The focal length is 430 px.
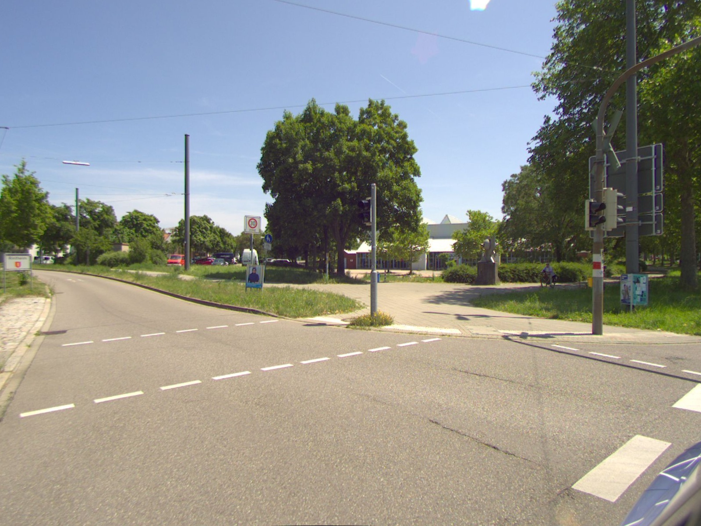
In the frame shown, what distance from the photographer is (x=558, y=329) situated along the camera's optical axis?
10110mm

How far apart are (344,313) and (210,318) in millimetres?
3669

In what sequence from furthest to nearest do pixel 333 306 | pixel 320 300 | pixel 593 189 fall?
pixel 593 189, pixel 320 300, pixel 333 306

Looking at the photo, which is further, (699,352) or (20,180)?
(20,180)

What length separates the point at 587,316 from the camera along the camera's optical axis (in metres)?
12.5

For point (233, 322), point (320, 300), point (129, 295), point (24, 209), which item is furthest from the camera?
point (24, 209)

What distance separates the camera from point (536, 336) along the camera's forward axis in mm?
8953

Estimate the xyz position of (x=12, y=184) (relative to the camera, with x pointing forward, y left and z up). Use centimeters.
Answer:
(2191, 1788, 397)

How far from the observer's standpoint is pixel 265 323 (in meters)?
10.2

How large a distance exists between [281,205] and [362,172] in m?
5.93

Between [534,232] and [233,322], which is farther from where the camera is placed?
[534,232]

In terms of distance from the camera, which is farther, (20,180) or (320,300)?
(20,180)

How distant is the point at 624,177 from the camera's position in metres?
14.0

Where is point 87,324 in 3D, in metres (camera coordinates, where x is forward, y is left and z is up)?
(10.07, 6.30, -1.42)

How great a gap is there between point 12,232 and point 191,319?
74.2 ft

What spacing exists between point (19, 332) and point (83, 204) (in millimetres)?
72594

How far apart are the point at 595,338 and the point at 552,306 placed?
565cm

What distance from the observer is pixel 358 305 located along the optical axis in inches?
553

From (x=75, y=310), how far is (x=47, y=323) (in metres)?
2.78

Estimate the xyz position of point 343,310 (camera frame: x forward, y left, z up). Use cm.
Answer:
(1278, 22, -134)

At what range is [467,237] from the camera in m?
71.8

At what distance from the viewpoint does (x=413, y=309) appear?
13630mm

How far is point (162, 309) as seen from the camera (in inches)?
517
